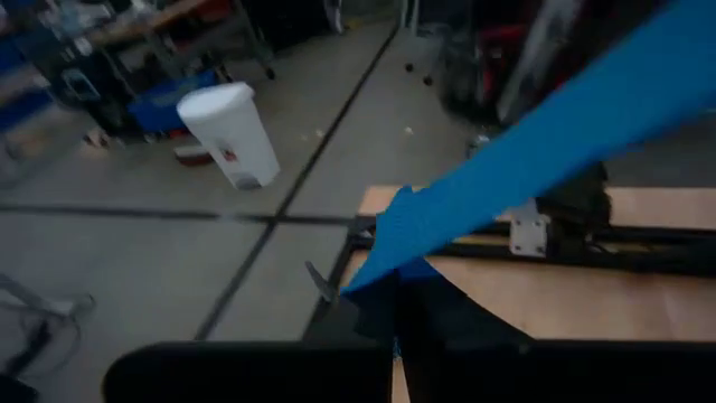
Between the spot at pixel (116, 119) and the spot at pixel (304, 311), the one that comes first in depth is the spot at pixel (304, 311).
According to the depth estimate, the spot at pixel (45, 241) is 2.7 metres from the camera.
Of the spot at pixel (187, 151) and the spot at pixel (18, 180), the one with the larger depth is the spot at pixel (18, 180).
